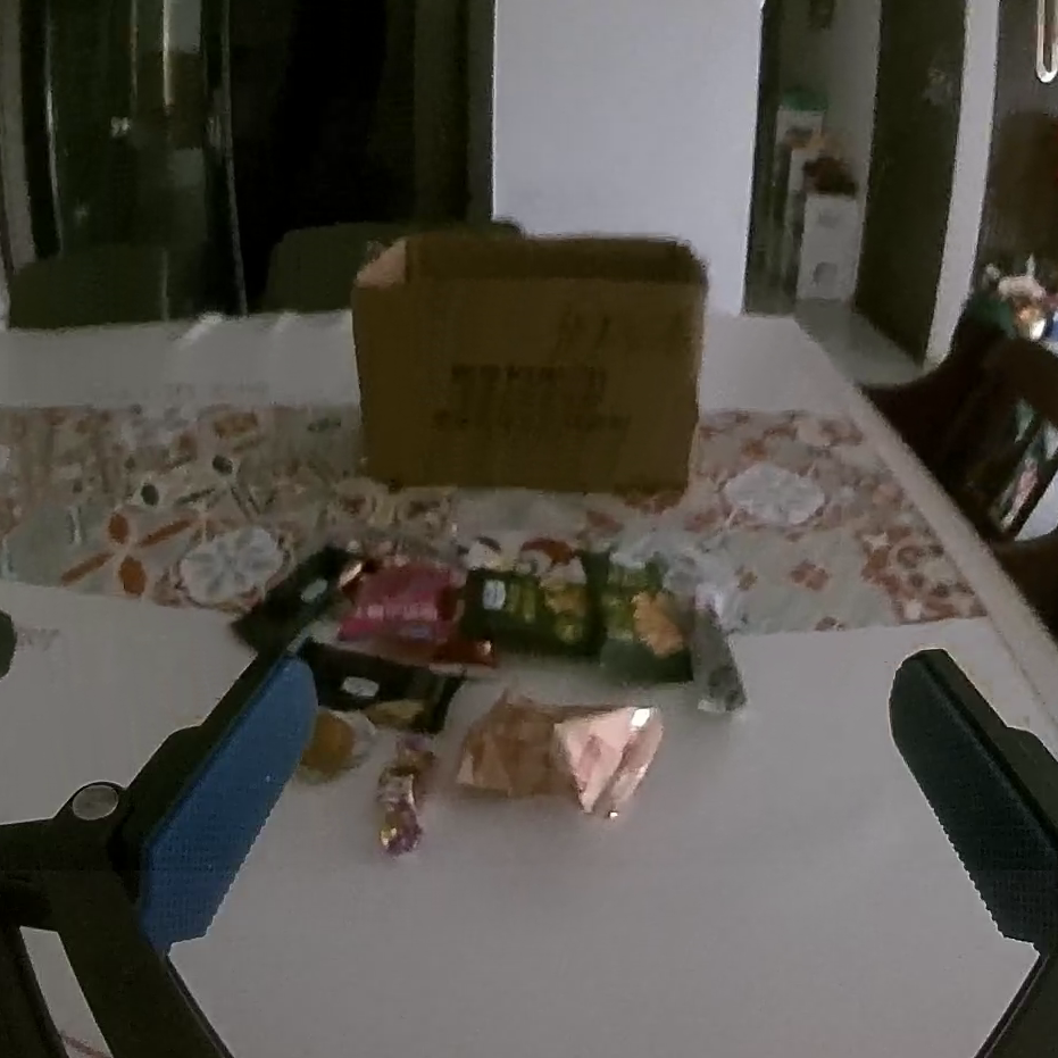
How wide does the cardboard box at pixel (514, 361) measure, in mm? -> About 224 millimeters
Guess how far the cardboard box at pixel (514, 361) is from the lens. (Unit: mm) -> About 441 millimeters
